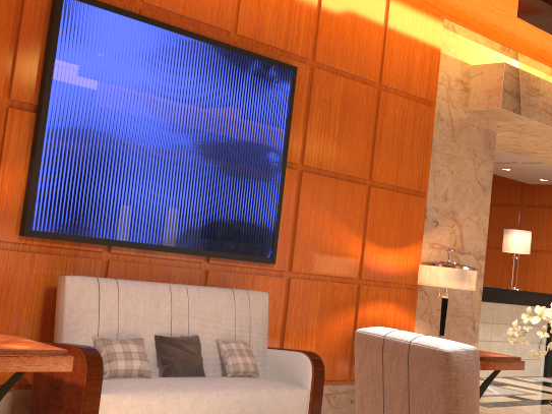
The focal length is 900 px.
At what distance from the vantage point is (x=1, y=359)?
13.7ft

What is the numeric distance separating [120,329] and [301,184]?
202 cm

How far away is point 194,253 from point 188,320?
517 millimetres

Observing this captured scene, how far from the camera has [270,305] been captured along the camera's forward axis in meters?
6.56

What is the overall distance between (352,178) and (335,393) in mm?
1697

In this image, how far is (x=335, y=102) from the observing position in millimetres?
6976

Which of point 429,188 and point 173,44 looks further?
point 429,188

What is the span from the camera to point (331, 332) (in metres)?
7.03

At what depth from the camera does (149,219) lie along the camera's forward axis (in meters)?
5.73

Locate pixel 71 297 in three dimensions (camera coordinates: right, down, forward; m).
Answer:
(-1.15, 0.51, 5.12)

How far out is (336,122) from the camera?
699 centimetres

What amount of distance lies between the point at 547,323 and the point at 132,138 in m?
8.55

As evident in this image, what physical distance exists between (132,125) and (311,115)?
1.67 m

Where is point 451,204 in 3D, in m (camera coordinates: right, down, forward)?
(1.60, -0.02, 8.17)

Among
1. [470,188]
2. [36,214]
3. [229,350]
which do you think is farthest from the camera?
[470,188]

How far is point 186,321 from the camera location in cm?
564

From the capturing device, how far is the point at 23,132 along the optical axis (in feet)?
16.9

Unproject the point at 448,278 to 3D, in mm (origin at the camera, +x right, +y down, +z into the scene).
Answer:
(1313, 539, 6851)

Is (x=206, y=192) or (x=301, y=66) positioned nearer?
(x=206, y=192)

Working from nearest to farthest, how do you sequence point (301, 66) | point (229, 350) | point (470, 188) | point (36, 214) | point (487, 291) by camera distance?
point (36, 214)
point (229, 350)
point (301, 66)
point (470, 188)
point (487, 291)

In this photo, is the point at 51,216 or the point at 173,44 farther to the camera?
the point at 173,44

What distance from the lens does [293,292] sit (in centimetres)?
672

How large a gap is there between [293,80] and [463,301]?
9.78 feet
